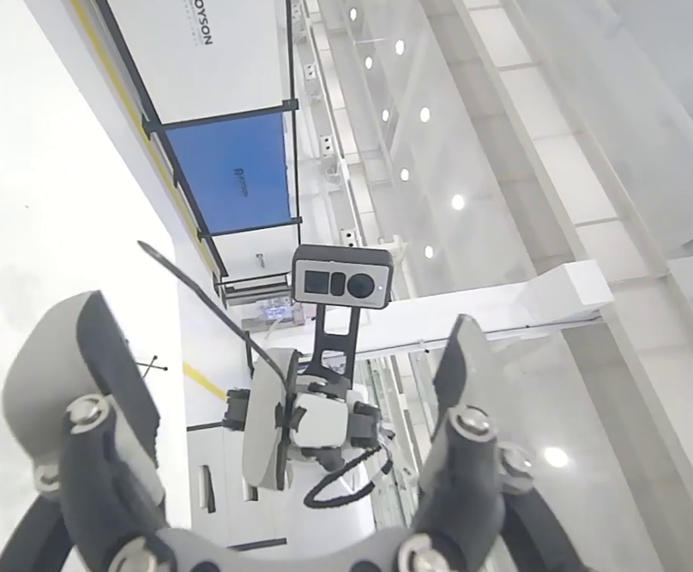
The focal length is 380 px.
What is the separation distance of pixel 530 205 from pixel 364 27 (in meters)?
3.473

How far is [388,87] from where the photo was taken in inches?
207.37

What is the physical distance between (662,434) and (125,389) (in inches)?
141.82

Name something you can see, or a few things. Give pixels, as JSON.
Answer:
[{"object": "black zip tie", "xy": [209, 304]}]

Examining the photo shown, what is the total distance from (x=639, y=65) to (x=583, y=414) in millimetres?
2713

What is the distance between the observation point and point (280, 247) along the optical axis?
11.170 ft

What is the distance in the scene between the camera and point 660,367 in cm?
296.1

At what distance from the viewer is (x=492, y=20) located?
12.817ft

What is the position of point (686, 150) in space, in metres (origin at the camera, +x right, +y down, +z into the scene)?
(2.253, -0.933, 3.088)

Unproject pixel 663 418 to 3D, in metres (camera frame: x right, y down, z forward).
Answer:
(1.981, 0.852, 2.871)

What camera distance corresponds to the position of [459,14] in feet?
14.291

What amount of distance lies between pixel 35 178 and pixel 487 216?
14.129ft

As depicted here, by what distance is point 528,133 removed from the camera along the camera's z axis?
3529mm

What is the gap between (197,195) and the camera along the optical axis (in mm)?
2508

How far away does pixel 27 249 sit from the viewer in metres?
0.280

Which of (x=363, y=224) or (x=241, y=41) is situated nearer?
(x=241, y=41)

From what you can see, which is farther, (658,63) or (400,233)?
(400,233)

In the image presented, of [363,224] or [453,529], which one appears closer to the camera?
[453,529]
